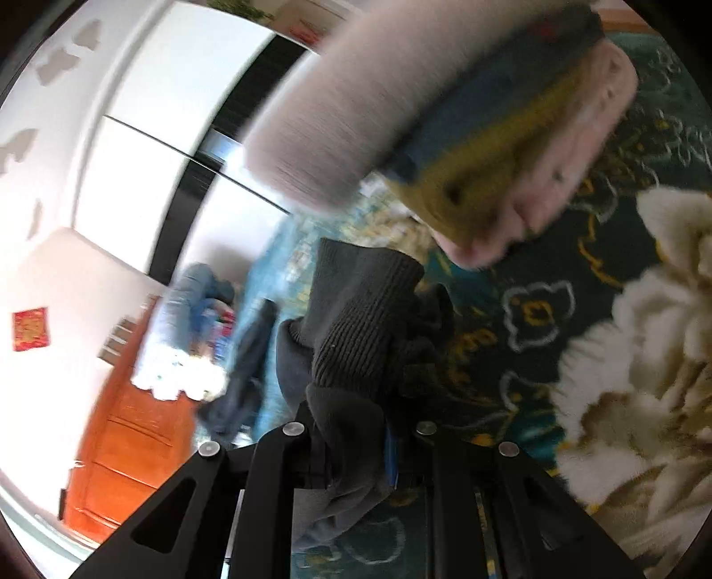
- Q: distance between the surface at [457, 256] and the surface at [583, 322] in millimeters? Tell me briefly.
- The distance is about 109 mm.
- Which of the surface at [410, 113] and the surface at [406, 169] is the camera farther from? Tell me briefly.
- Looks like the surface at [406, 169].
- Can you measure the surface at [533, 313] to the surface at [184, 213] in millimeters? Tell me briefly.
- About 2091 mm apart.
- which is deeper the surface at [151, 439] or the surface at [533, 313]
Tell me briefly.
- The surface at [151, 439] is further.
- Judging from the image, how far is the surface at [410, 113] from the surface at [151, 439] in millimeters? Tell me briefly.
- Looks like 1543 mm.
